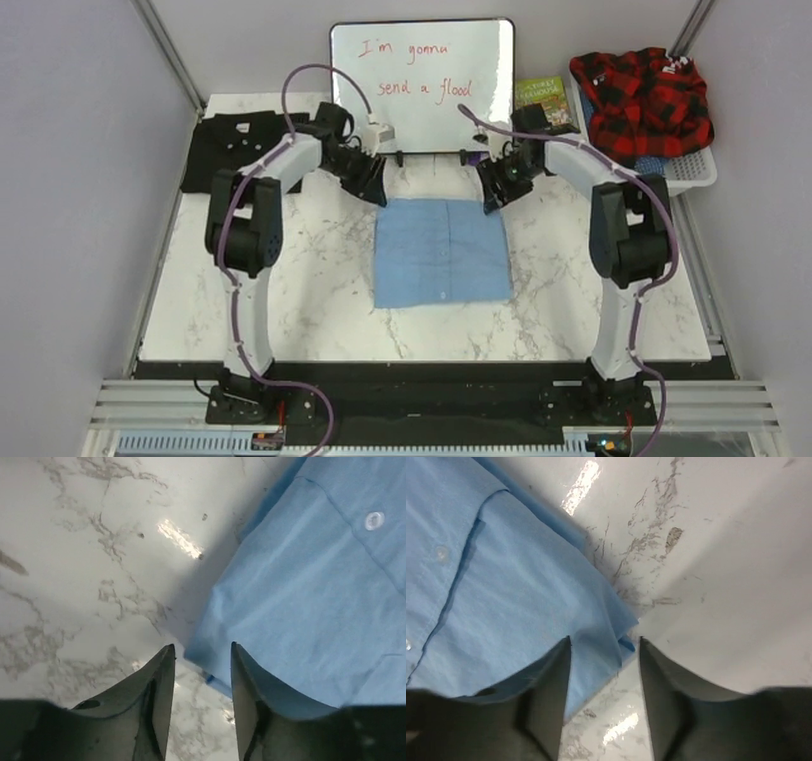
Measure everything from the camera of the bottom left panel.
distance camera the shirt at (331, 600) 18.5 cm
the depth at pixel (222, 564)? 17.6 cm
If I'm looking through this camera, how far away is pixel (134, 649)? 16.3 cm
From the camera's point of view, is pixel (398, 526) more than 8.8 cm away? Yes
